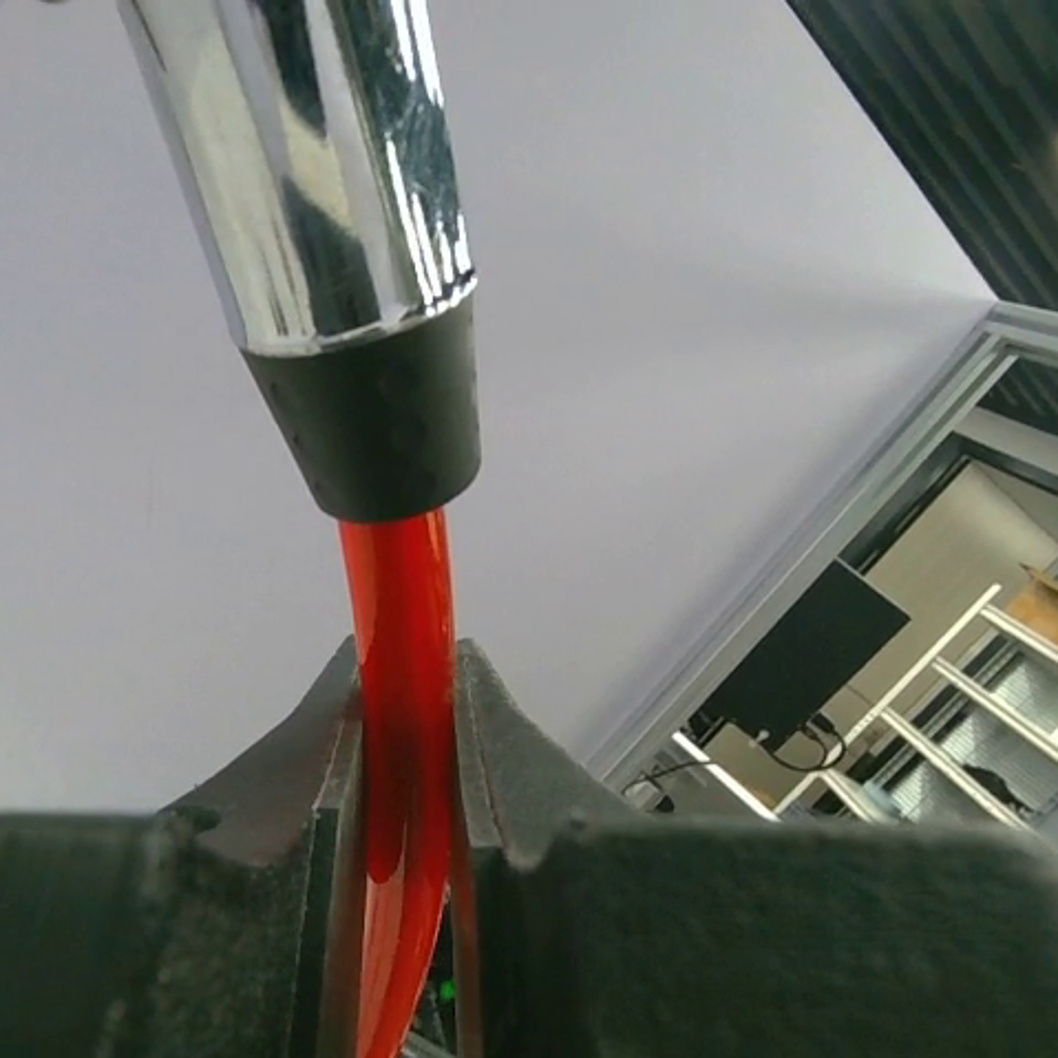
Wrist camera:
How far should the jaws open to grab the black end cap at pixel x=376, y=418, in cm? Roughly is fine. Leave out the unit.
2

camera to the black end cap at pixel x=376, y=418 distance pls
Answer in cm. Roughly is fine. Leave out the unit.
8

